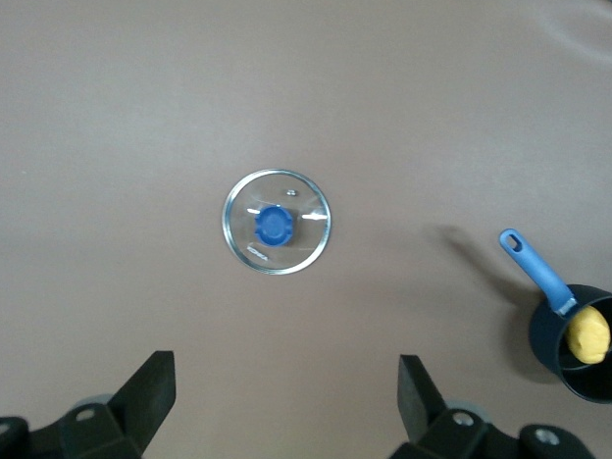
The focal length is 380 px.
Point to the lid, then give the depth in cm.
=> (276, 220), 56.7 centimeters
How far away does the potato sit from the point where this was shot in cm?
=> approximately 55.4 centimeters
